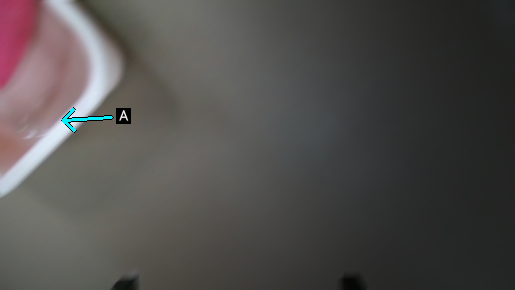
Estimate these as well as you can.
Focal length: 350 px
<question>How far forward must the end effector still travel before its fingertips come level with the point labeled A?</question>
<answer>0.183m</answer>
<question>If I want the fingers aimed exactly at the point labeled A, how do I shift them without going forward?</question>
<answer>Left by 0.182m; up by 0.075m</answer>
